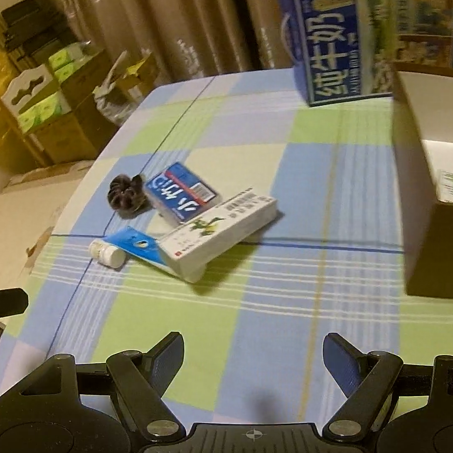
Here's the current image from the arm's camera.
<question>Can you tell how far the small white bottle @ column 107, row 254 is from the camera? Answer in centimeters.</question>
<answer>33.8 centimeters</answer>
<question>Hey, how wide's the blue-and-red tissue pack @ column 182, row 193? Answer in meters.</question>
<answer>0.058 meters</answer>
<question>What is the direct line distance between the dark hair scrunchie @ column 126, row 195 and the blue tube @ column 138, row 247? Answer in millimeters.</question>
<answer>85 millimeters</answer>
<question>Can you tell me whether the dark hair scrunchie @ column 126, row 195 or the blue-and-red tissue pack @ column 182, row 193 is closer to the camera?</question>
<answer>the blue-and-red tissue pack</answer>
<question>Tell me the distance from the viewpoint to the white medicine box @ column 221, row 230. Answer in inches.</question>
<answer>11.3 inches</answer>
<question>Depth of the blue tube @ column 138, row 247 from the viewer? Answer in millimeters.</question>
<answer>338 millimeters</answer>
